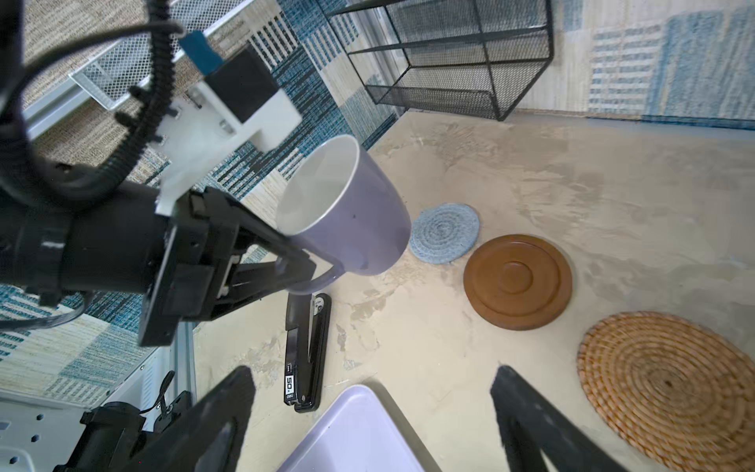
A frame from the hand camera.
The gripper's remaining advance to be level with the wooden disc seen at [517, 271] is 19.3 centimeters.
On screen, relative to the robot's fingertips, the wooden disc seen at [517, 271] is higher.
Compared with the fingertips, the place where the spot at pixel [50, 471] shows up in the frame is lower.
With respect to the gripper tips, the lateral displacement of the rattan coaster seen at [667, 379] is 23.1 centimeters right.
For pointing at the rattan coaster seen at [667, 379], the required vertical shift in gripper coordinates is down.
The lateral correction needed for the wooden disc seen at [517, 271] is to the right.
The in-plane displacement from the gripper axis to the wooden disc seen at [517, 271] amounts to 17.1 centimeters right and 8.9 centimeters down.
